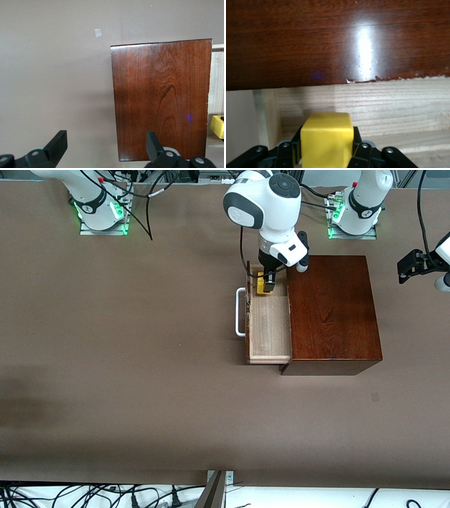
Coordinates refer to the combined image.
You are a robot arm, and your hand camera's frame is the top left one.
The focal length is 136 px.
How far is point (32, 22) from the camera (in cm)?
55.1
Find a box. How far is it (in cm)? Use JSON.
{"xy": [160, 98], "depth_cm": 37.0}
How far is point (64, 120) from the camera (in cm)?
62.6
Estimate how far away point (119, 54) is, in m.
0.354
